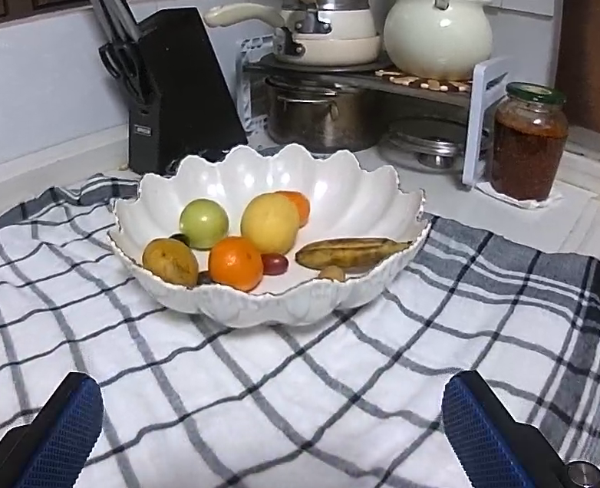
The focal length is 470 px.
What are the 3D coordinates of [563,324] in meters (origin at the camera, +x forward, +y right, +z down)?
(0.364, 0.231, 0.070)

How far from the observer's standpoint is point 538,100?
0.51 metres

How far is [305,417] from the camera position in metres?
0.30

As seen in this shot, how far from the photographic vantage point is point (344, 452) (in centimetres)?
27.1

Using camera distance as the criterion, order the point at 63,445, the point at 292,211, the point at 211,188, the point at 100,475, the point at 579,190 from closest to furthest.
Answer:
1. the point at 63,445
2. the point at 100,475
3. the point at 292,211
4. the point at 211,188
5. the point at 579,190

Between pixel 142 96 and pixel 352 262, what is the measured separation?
37.7 centimetres

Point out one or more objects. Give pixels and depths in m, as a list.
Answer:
- white bowl (365, 208): 0.492 m
- checked cloth (265, 407): 0.304 m

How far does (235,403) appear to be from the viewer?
0.31 m

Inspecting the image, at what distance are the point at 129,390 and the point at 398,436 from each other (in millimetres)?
188

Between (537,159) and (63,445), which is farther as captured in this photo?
(537,159)

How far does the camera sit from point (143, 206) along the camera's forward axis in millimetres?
449

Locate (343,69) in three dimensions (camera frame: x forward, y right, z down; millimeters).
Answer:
(663, 66, -256)

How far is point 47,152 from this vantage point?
23.55 inches

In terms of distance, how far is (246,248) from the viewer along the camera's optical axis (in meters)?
0.39

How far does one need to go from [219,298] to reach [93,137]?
0.46 metres

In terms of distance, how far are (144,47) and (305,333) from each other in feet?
1.34

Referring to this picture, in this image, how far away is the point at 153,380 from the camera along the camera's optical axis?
0.32 meters
